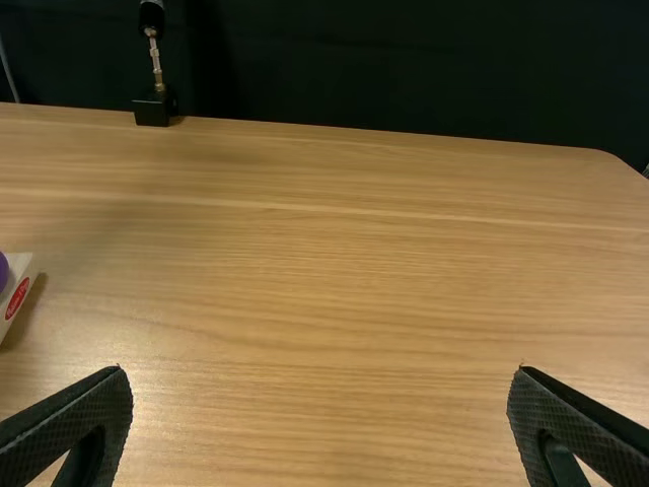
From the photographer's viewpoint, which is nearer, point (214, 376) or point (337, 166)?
point (214, 376)

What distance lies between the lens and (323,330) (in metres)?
0.290

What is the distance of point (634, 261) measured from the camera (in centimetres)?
38.8

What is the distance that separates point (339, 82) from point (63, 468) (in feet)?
2.295

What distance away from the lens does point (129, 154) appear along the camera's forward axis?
0.482 m

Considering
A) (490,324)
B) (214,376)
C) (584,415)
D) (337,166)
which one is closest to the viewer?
(584,415)

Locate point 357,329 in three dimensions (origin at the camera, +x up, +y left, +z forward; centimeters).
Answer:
(-6.2, -2.9, 29.2)

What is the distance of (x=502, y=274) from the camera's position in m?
0.356

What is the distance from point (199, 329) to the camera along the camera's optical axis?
28.1 cm

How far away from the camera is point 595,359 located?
0.287 m

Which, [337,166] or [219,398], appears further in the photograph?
[337,166]

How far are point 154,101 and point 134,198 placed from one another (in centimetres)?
20.4

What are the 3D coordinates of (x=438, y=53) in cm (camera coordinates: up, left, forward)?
(32.4, -20.3, 65.7)

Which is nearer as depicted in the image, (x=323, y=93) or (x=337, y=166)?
(x=337, y=166)

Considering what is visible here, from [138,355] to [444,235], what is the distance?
11.57 inches

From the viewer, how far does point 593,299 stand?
33.8 centimetres

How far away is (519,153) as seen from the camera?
57.9cm

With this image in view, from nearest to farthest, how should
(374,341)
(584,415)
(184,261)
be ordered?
(584,415), (374,341), (184,261)

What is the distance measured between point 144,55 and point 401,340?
0.652 m

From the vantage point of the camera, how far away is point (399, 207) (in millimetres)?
433

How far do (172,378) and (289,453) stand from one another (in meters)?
0.088

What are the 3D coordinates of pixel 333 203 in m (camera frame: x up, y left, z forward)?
(0.046, -0.016, 0.430)

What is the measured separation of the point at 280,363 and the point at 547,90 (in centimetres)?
70.0
